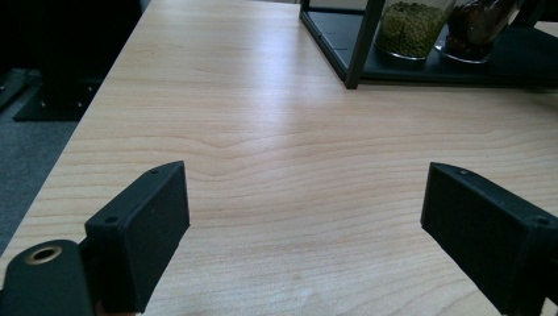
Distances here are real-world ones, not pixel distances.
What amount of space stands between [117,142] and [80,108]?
49.46 inches

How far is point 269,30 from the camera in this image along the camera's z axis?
0.35 metres

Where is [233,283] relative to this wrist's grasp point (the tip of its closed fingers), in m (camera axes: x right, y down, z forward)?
(-0.029, 0.046, 0.008)

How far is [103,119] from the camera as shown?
0.19 metres

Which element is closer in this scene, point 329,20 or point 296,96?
point 296,96

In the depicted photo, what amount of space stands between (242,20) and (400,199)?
1.020 feet

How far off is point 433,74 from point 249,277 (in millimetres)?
261

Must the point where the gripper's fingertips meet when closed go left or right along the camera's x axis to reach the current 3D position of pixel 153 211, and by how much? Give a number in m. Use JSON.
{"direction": "left", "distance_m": 0.042}

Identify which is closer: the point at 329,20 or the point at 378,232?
the point at 378,232

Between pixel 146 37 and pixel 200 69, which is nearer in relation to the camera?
pixel 200 69

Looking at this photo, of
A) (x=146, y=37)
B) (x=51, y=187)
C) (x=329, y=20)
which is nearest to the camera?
(x=51, y=187)

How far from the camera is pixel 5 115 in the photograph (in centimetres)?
112.7

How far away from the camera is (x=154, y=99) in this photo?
0.708 feet

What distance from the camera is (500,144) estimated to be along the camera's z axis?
0.728 feet

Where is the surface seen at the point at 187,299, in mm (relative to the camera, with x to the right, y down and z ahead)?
(-37, 57, 115)

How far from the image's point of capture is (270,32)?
349mm

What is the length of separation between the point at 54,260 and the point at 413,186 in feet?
0.58

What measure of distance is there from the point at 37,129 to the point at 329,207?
4.375ft

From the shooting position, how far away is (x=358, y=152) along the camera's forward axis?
196 millimetres

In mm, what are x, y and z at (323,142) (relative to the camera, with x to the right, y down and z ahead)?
(31, -11, 199)

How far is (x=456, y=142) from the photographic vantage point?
216 millimetres

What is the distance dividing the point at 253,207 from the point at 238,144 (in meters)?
0.05

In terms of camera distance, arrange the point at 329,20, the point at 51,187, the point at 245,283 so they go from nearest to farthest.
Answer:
1. the point at 245,283
2. the point at 51,187
3. the point at 329,20

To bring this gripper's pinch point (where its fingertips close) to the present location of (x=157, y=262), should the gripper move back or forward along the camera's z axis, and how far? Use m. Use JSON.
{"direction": "back", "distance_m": 0.039}

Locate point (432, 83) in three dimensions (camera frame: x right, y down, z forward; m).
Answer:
(0.155, -0.076, 0.288)

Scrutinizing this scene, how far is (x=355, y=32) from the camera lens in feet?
1.13

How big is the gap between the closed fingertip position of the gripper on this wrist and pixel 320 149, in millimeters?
83
